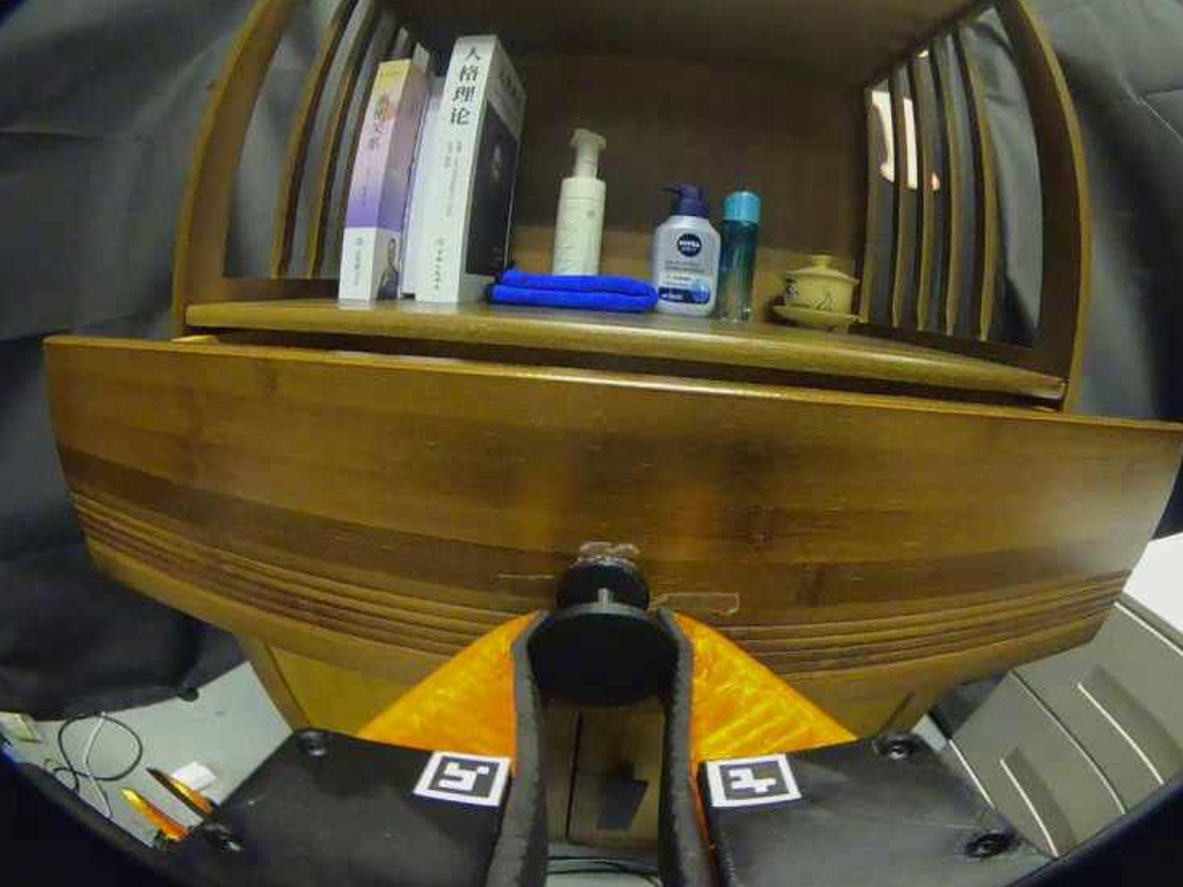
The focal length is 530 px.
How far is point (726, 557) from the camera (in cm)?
15.0
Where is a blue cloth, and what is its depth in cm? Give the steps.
Location: (601, 294)
Opposite edges: (492, 286), (656, 296)
Apparent size = √((656 - 492)² + (296 - 286)²) = 164 px
Real size ≈ 13.3 cm
Distance from the camera = focal length × real size / apparent size = 530 × 13.3 / 164 = 43.0 cm
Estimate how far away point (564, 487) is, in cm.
14.5
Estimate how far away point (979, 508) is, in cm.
14.6
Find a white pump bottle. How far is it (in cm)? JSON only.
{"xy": [581, 205], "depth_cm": 44.7}
